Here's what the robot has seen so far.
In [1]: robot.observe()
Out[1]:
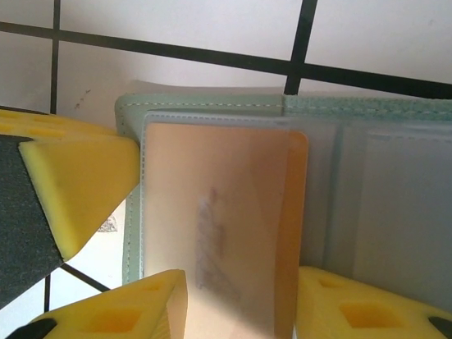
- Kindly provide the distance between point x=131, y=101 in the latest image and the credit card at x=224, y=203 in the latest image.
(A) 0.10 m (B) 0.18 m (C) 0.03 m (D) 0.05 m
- (D) 0.05 m
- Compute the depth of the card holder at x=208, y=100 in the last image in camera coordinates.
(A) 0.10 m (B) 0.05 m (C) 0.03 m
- (A) 0.10 m
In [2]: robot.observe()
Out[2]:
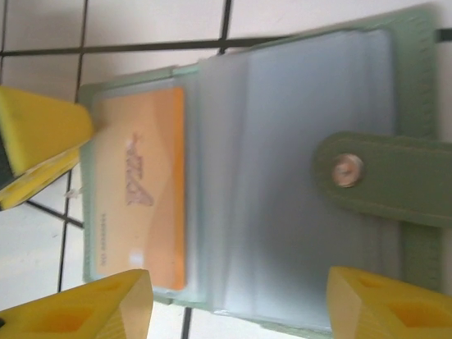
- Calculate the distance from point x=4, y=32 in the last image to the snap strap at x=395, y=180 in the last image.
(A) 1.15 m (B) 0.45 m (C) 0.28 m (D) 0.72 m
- (C) 0.28 m
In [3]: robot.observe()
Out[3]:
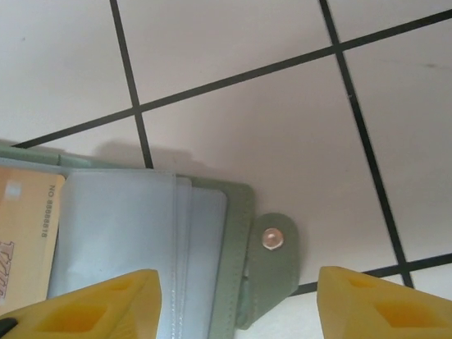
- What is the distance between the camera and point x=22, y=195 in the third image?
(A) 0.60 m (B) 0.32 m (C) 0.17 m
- (C) 0.17 m
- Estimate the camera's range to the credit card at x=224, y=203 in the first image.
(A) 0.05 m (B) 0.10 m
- (B) 0.10 m
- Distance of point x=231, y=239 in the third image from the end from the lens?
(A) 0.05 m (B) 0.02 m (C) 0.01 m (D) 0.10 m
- (D) 0.10 m
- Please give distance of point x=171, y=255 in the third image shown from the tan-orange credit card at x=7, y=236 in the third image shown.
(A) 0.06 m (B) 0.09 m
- (B) 0.09 m
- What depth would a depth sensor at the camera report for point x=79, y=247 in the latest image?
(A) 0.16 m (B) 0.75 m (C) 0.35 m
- (A) 0.16 m
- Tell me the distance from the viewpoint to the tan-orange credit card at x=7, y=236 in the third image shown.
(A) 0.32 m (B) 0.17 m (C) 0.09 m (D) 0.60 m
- (B) 0.17 m
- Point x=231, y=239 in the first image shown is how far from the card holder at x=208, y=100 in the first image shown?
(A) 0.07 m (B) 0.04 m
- (B) 0.04 m
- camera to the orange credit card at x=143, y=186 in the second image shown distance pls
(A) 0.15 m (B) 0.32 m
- (A) 0.15 m
